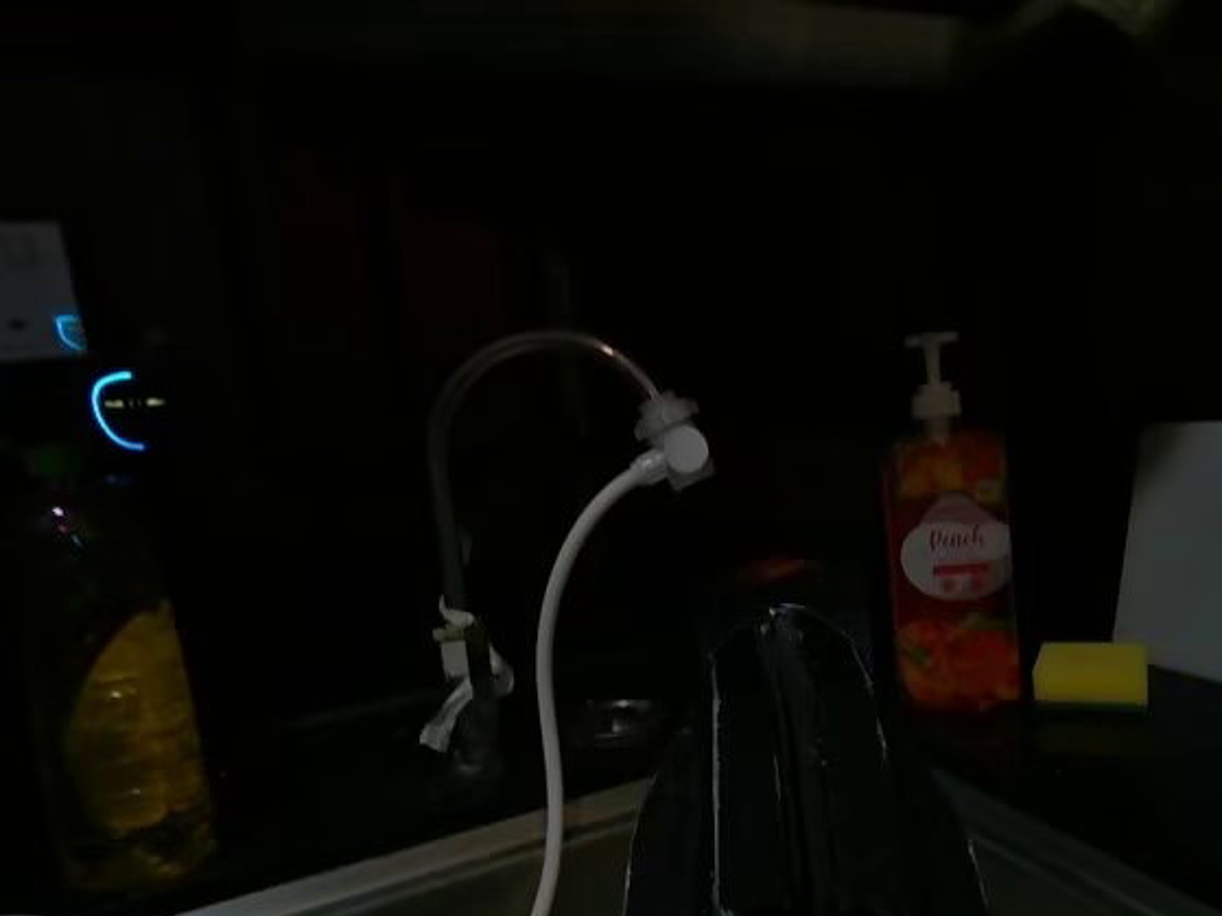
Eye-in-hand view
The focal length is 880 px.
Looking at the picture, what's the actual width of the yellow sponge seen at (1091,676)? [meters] It measures about 0.050 m.
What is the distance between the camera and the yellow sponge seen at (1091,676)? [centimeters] Somewhere near 62.4 cm.
